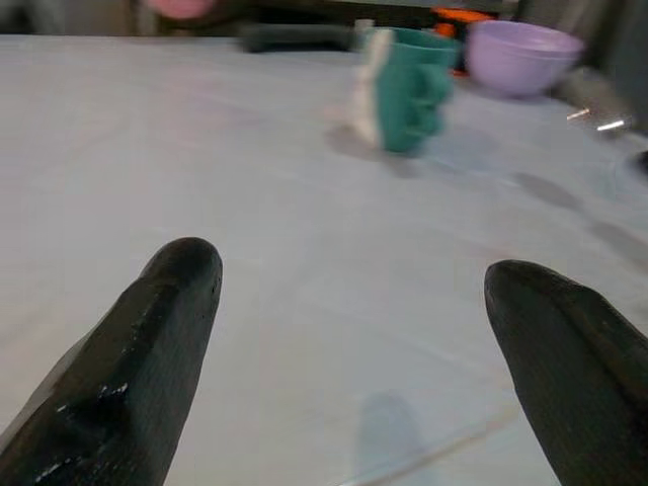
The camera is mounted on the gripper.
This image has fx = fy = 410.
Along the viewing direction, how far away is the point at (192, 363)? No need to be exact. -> approximately 8 centimetres
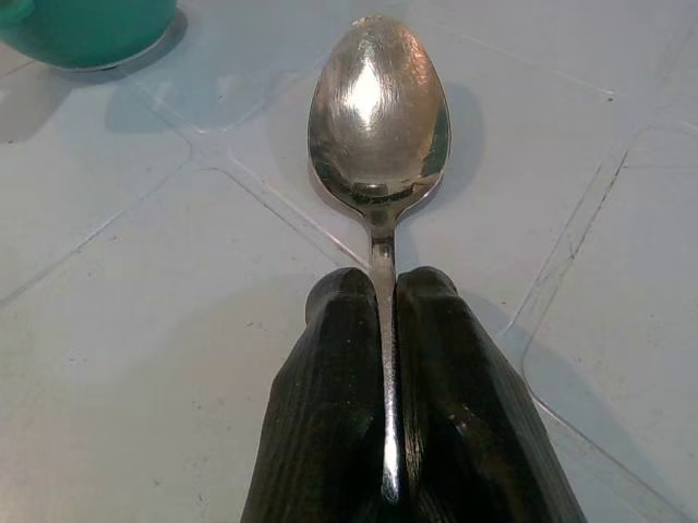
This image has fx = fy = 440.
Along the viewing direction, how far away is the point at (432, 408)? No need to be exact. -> approximately 6 centimetres
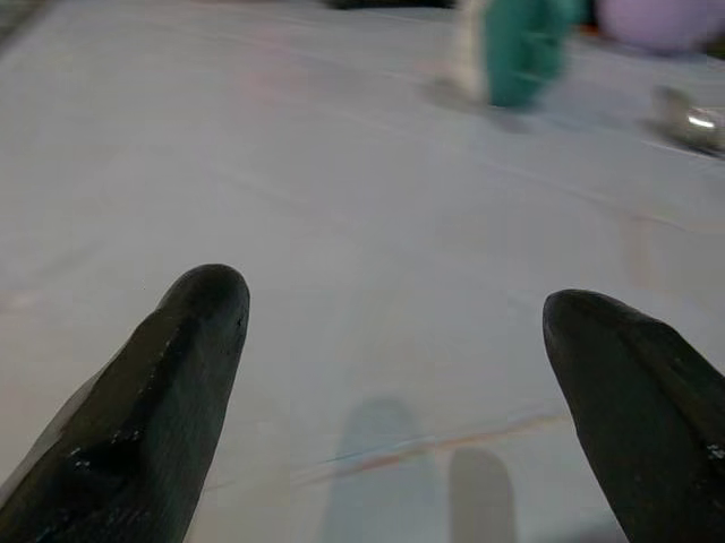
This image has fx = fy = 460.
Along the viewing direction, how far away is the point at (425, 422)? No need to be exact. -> approximately 14 centimetres
